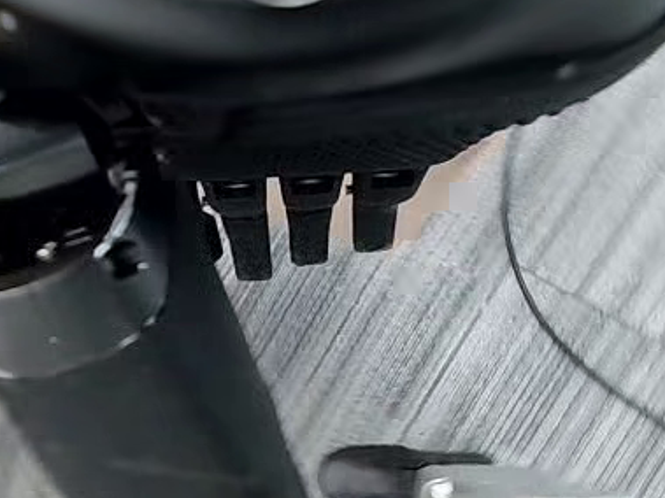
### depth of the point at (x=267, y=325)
Approximately 59cm.

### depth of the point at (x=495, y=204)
Approximately 61cm.

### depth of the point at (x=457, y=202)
Approximately 61cm.

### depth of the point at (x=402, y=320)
Approximately 59cm.

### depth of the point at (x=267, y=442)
Approximately 9cm.

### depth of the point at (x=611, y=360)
Approximately 59cm.

